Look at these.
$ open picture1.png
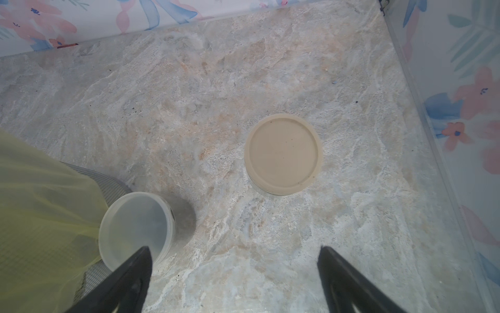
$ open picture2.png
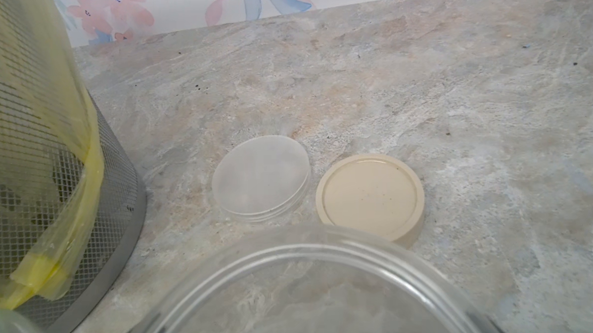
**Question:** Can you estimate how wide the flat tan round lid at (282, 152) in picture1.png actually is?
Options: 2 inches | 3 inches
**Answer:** 3 inches

